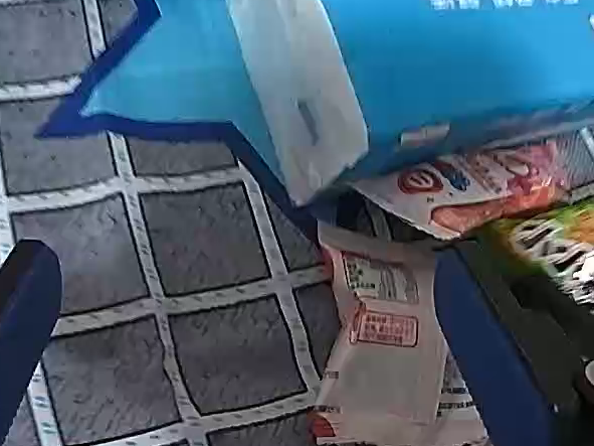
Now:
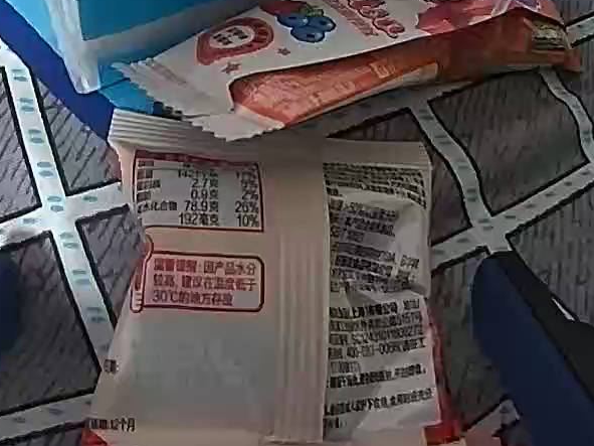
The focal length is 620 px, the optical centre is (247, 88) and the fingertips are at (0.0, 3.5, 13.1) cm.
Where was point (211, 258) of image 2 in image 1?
[394, 316]
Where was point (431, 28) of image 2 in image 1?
[513, 190]
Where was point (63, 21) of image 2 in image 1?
[300, 161]
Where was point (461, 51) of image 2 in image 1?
[522, 202]
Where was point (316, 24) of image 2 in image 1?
[460, 180]
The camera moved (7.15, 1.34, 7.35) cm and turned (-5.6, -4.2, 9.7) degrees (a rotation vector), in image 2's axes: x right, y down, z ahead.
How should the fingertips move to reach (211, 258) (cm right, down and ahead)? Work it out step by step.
Same point in image 1: (394, 316)
Lens distortion: too large to triangulate
Depth ≈ 10.0 cm
Right of the camera = (x − centre x) × depth ÷ focal length = (211 − 247) × 10.0 ÷ 620 = -0.6 cm
Down from the camera = (y − centre y) × depth ÷ focal length = (258 − 88) × 10.0 ÷ 620 = 2.7 cm
From the fingertips = (right, down, depth) − fingertips = (-0.6, 2.7, 10.0) − (0.0, 3.5, 13.1) = (-0.6, -0.8, -3.1) cm
Is that point where the fingertips would close? maybe
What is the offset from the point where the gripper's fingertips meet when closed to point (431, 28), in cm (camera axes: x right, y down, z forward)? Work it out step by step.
Same point in image 1: (513, 190)
Lens distortion: too large to triangulate
Depth ≈ 11.7 cm
Right of the camera = (x − centre x) × depth ÷ focal length = (431 − 247) × 11.7 ÷ 620 = 3.5 cm
Down from the camera = (y − centre y) × depth ÷ focal length = (28 − 88) × 11.7 ÷ 620 = -1.1 cm
From the fingertips = (right, down, depth) − fingertips = (3.5, -1.1, 11.7) − (0.0, 3.5, 13.1) = (3.5, -4.6, -1.4) cm
Is that point where the fingertips would close? no
